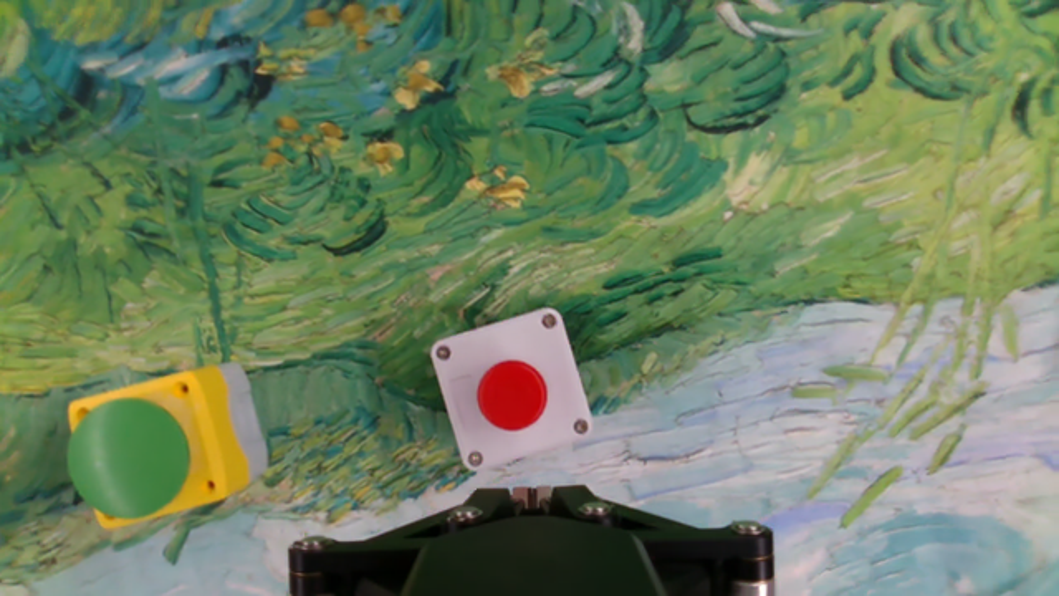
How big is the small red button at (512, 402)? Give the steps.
Real span ≈ 3.4 cm
Edge pixels: (512, 361), (512, 429)
Apparent span = 429 − 361 = 68 px
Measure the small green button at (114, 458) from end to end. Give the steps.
Real span ≈ 6.0 cm
Edge pixels: (68, 458), (189, 458)
Apparent span = 189 − 68 = 121 px
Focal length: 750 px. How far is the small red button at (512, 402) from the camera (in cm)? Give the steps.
Distance from the camera = focal length × real span / apparent span = 750 × 3.4 / 68 = 37.5 cm
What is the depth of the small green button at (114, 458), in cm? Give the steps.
Distance from the camera = focal length × real span / apparent span = 750 × 6.0 / 121 = 37.2 cm
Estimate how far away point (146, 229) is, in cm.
45.9
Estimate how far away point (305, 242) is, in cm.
46.0
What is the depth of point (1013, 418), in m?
0.465
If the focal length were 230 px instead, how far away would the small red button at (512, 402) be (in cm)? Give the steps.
Distance from the camera = focal length × real span / apparent span = 230 × 3.4 / 68 = 11.5 cm
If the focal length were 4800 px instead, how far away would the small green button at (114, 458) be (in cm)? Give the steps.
Distance from the camera = focal length × real span / apparent span = 4800 × 6.0 / 121 = 238.0 cm
